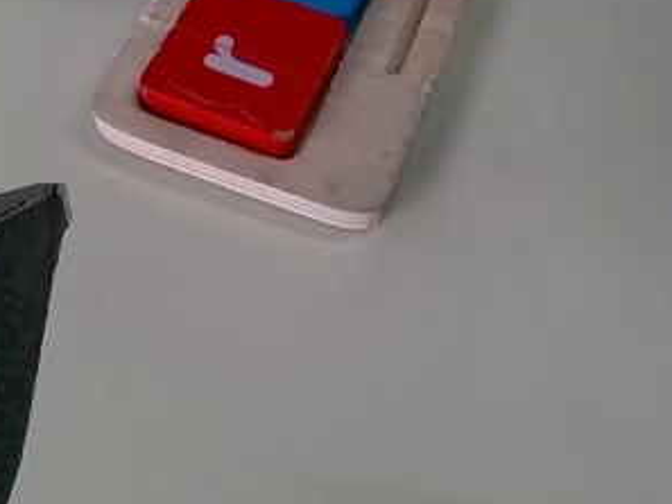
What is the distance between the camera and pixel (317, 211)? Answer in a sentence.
Pixel (317, 211) lies at roughly 0.167 m from the camera.
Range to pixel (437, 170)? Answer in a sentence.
Looking through the camera, pixel (437, 170) is about 0.175 m away.
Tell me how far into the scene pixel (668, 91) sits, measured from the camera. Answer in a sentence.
Pixel (668, 91) lies at roughly 0.187 m from the camera.
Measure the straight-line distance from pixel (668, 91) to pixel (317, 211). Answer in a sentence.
The Euclidean distance from pixel (668, 91) to pixel (317, 211) measures 0.080 m.
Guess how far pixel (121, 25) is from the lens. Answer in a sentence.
Measured from the camera, pixel (121, 25) is 0.184 m away.
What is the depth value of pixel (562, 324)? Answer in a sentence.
Pixel (562, 324) is at a depth of 0.165 m.
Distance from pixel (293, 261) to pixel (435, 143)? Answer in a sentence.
Taking depth into account, pixel (435, 143) and pixel (293, 261) are 0.038 m apart.
